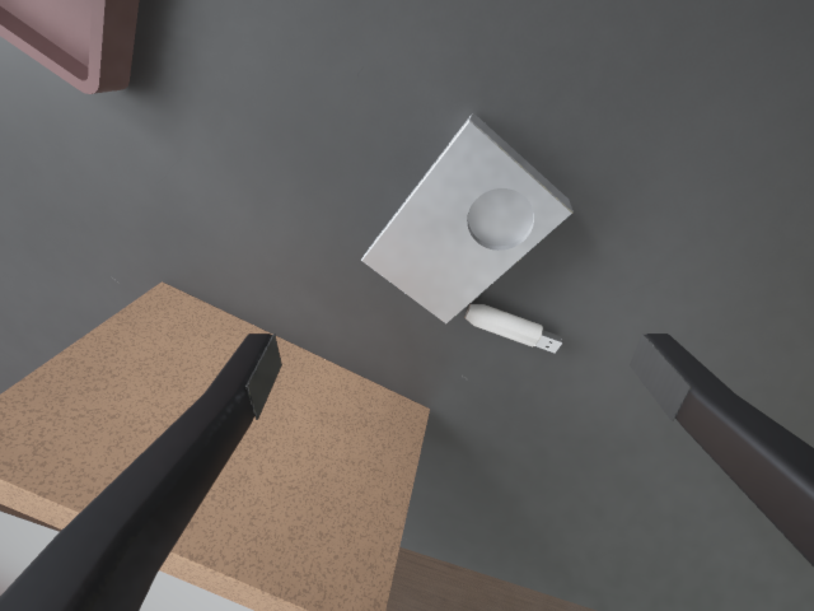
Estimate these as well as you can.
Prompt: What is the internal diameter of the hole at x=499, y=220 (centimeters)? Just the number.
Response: 2.8

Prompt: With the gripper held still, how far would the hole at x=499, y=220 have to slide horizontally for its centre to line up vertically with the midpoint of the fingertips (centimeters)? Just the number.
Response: 1.7

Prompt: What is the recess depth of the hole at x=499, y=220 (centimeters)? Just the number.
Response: 0.4

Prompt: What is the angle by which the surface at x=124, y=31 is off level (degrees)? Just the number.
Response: 90

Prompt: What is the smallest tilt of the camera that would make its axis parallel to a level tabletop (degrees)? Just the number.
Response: 53

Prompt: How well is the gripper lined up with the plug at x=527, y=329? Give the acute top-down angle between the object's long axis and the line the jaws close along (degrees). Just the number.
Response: 16

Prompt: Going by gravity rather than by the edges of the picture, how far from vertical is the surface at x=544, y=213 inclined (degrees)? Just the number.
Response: 90

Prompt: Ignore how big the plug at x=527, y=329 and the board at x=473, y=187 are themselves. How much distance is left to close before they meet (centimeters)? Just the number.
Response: 0.5

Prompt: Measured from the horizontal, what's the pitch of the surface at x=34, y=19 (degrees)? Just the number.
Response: 1

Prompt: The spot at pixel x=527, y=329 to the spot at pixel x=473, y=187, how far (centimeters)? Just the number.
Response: 8.3

